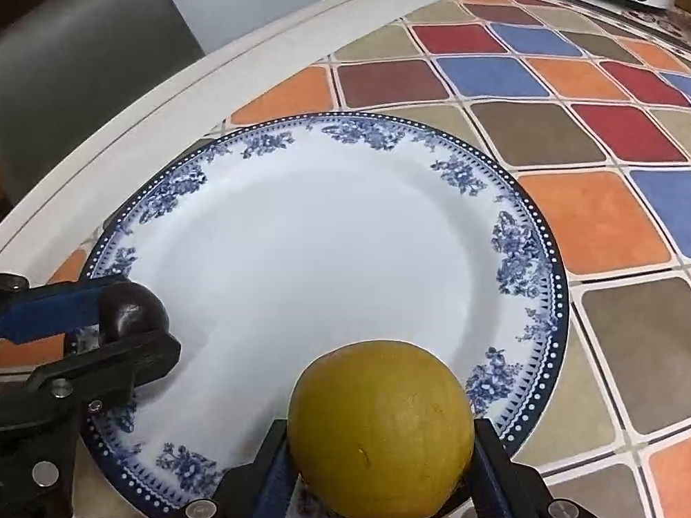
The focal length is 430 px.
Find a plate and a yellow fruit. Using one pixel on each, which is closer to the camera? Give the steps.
Plate: at (291, 240), depth ~ 18.7 cm
Yellow fruit: at (380, 420), depth ~ 8.9 cm
Depths: 8.9 < 18.7
Closer: yellow fruit
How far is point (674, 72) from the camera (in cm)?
29.9
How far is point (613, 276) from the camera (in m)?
0.174
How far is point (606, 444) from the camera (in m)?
0.136
